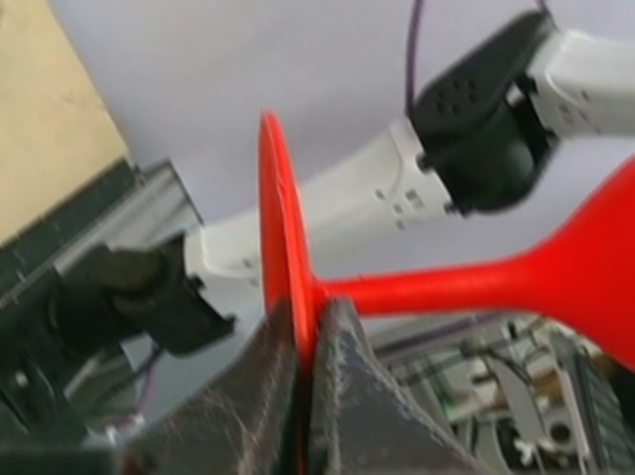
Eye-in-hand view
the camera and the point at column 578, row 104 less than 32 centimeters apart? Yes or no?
no
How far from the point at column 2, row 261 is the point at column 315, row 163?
Approximately 36.8 centimeters.
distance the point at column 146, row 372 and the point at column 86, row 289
Somewhere around 13.3 centimeters.
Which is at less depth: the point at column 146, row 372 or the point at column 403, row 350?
the point at column 146, row 372
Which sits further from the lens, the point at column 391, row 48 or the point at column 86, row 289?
The point at column 391, row 48 is the farther one.
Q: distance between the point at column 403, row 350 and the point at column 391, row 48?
Estimated: 34.7 centimeters.
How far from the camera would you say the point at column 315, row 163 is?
88.6 centimeters, roughly.
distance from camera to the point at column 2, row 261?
63.8 centimeters or so.
